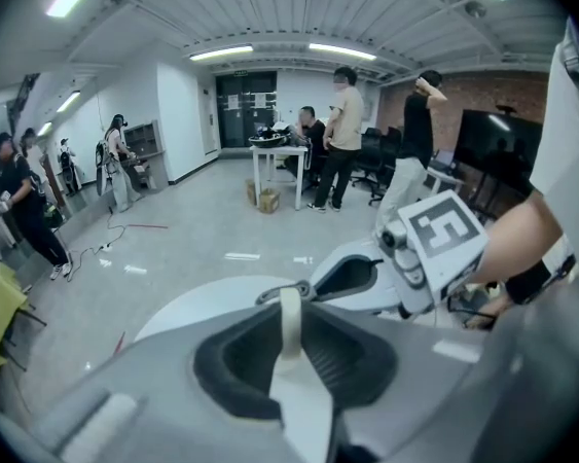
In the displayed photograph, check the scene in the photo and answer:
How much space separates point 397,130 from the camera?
5.784 ft

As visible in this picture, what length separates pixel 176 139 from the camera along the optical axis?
2450 millimetres

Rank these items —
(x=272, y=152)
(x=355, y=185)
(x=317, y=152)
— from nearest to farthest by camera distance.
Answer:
(x=272, y=152) < (x=317, y=152) < (x=355, y=185)

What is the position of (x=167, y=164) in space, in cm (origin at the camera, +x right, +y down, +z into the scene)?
(-238.6, -130.4, 239.6)

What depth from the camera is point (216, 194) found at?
2.28 meters

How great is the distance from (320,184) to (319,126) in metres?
0.82

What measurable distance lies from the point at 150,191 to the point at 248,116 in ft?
11.46

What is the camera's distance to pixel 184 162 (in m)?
2.84

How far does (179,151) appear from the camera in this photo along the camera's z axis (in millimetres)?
2611

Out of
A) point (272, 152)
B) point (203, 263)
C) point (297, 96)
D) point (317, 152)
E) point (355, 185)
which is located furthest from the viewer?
point (297, 96)

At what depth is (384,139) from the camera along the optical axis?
6.279ft

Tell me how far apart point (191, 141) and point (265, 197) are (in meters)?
2.88

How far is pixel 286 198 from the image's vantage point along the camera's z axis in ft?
7.46

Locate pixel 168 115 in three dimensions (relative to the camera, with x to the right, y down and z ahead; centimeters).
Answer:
(-231.3, -219.8, 205.4)

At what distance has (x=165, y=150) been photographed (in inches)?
88.56

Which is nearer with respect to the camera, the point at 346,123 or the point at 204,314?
the point at 204,314

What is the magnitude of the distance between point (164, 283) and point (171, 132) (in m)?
2.98

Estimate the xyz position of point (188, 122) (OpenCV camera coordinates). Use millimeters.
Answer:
(-2284, -2455, 2686)

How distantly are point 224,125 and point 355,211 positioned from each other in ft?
15.57

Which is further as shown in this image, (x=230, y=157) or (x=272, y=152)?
(x=230, y=157)

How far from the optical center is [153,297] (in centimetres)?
88.3

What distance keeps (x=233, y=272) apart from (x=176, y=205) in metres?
1.63

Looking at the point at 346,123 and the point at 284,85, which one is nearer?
the point at 346,123
